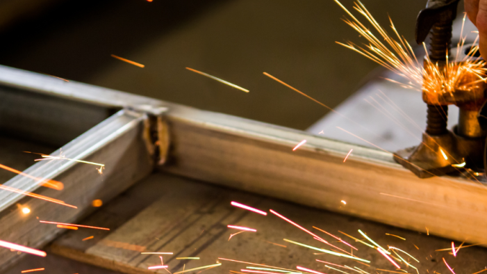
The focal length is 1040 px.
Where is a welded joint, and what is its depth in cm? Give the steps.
Position in the image: (153, 131)
Edge pixels: (145, 106), (164, 164)
Span in pixels = √((164 - 145)² + (164 - 106)²) = 61 px
Real span ≈ 4.9 cm
Depth = focal length · real span / span in pixels = 1040 · 4.9 / 61 = 83.5 cm
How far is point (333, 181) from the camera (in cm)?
78.2
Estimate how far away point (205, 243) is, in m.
0.764
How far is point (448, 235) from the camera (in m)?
0.760
